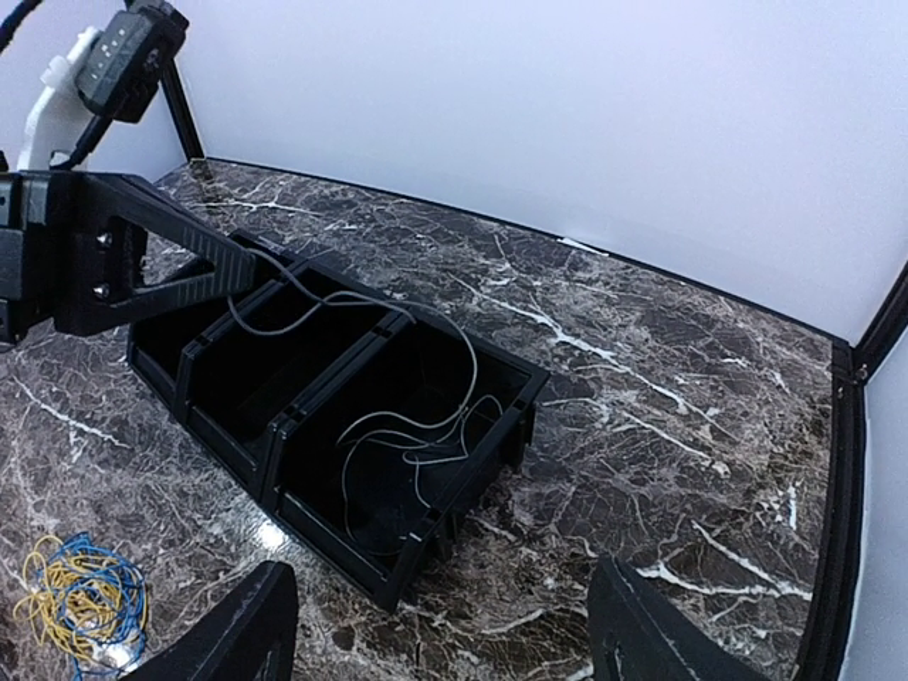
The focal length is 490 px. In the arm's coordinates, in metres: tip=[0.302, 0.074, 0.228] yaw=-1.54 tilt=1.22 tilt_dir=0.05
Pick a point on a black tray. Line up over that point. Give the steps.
Black tray: pixel (216, 390)
Where the gripper would land: (458, 677)
Gap right in the picture ~ -0.200 m
Gap up in the picture ~ 0.207 m
Picture right, in the arm's axes = (cos(yaw), sin(yaw)) = (cos(-1.54), sin(-1.54)) = (0.031, -1.000)
Picture up, in the arm's axes = (-sin(yaw), cos(yaw)) = (1.000, 0.031)
Move = gap right * picture right + gap up * picture up = -0.200 * (0.031, -1.000) + 0.207 * (1.000, 0.031) = (0.201, 0.206) m
Goal = tip + move = (0.302, 0.074) + (0.201, 0.206) = (0.503, 0.280) m
Length of the move = sqrt(0.201**2 + 0.206**2) = 0.288 m
Lined up already (within 0.02 m)? 0.288 >= 0.02, so no
